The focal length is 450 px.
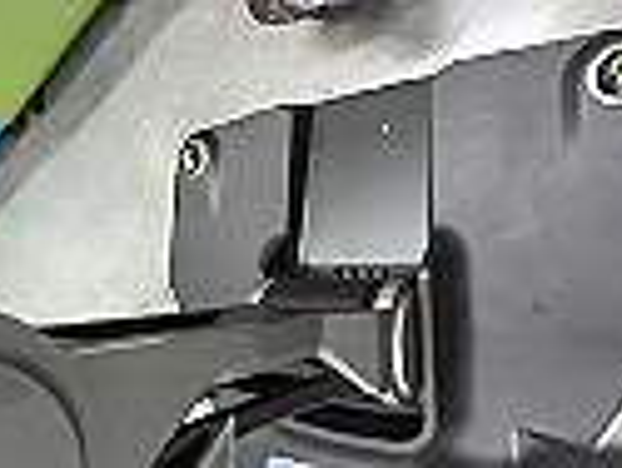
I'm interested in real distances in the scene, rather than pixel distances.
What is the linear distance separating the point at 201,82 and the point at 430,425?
3.064 feet

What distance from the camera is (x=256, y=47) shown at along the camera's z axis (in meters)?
0.982

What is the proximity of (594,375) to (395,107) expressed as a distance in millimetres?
371

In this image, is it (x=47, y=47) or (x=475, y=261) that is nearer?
(x=475, y=261)

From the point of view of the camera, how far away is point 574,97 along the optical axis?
0.421 meters

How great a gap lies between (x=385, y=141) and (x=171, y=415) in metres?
0.439

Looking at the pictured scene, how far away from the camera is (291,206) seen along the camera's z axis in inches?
23.55

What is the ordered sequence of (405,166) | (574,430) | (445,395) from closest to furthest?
(574,430), (445,395), (405,166)

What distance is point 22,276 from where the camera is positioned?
1.573 meters

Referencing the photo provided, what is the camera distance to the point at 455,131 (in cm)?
47.9

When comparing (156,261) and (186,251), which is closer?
(186,251)

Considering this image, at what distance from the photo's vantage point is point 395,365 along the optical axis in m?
0.391

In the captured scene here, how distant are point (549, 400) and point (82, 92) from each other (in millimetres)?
1442

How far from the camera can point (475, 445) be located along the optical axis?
0.422 meters

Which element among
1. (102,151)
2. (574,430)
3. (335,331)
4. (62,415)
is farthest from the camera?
(102,151)

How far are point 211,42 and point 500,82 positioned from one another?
79.5cm

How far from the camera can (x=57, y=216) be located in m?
1.444

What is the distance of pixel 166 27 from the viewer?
115.0 centimetres

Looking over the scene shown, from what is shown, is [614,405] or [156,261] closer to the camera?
[614,405]

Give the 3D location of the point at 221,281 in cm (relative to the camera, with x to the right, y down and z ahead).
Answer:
(-12.7, 6.7, 63.8)

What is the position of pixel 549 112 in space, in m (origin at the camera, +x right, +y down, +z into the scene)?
(0.230, -0.118, 0.432)

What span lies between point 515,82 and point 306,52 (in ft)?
1.806

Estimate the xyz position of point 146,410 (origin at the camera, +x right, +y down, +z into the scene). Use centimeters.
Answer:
(-7.8, 8.4, 21.2)
